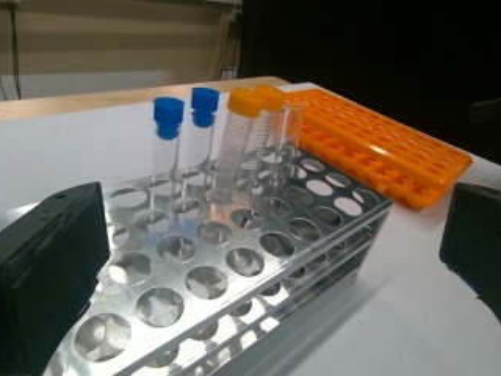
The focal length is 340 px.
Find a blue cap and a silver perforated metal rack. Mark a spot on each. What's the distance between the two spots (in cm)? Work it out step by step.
Blue cap: at (168, 115), depth ≈ 17.6 cm
Silver perforated metal rack: at (216, 268), depth ≈ 15.8 cm
Gap in the image plane ≈ 7.9 cm
Depth gap = 17.6 − 15.8 = 1.8 cm
Total distance = √(gap in the image plane² + depth gap²) = √(7.9² + 1.8²) = 8.1 cm
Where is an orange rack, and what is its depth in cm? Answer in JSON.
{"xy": [398, 160], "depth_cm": 37.0}
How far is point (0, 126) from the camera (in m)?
0.364
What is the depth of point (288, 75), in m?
1.575
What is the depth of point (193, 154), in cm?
21.1
